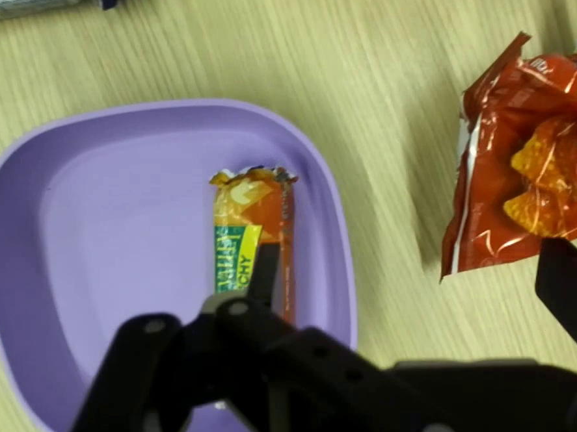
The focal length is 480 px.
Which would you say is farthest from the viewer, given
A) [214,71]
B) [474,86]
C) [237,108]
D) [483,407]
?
[214,71]

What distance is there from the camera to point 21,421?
0.297 m

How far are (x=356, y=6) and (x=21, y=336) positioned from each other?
0.252 m

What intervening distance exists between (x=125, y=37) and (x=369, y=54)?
129 millimetres

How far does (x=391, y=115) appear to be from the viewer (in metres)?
0.257

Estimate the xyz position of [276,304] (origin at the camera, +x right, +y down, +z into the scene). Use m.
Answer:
(-0.003, 0.025, 0.135)

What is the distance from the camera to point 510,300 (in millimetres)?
273

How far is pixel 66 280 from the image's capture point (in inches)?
11.02

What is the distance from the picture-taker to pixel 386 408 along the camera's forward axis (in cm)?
7.5

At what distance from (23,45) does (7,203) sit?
0.083m

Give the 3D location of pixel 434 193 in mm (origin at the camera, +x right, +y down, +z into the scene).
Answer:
(82, -12, 264)

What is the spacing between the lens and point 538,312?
0.273m

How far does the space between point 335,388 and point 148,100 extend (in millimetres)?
217

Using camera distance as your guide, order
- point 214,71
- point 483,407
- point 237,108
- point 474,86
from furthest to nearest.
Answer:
point 214,71 → point 237,108 → point 474,86 → point 483,407

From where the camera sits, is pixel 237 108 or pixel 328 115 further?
pixel 328 115

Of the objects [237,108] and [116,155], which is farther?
[116,155]

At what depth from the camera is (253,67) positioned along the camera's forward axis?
255 millimetres

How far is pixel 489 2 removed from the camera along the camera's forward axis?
0.243 meters

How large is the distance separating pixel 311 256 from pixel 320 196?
36mm

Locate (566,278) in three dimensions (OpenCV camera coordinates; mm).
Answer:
(83, 19, 138)

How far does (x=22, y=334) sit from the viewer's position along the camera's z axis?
10.62 inches

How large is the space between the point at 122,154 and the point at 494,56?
207 mm
